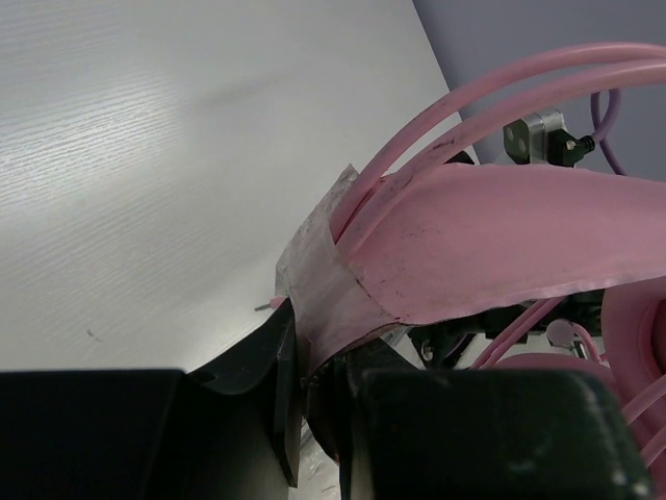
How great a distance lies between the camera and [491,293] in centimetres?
8.5

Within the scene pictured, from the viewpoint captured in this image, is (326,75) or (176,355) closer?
(176,355)

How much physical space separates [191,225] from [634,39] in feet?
2.060

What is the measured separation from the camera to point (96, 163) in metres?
0.329

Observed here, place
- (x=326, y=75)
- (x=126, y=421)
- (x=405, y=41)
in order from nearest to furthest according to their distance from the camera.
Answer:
1. (x=126, y=421)
2. (x=326, y=75)
3. (x=405, y=41)

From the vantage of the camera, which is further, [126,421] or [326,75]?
[326,75]

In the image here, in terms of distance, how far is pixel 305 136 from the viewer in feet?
1.582

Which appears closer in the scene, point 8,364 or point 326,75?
point 8,364

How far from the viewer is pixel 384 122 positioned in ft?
1.925

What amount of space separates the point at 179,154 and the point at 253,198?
0.083 m

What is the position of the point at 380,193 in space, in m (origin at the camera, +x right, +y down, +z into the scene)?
(0.010, -0.015, 0.097)

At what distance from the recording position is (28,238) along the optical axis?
0.960 feet

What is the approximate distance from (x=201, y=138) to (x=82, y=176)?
11.4cm

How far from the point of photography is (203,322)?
371mm

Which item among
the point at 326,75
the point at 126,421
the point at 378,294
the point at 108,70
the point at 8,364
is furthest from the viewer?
the point at 326,75

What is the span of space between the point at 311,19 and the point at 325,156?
7.16 inches

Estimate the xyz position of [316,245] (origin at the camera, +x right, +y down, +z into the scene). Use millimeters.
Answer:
(-5, -3, 102)

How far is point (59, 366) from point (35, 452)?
0.325 m

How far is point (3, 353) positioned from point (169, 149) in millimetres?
204

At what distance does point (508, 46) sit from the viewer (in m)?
0.646

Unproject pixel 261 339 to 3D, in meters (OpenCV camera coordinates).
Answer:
(-0.017, 0.019, 0.092)

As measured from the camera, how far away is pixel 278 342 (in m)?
0.089

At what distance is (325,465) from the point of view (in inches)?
17.08
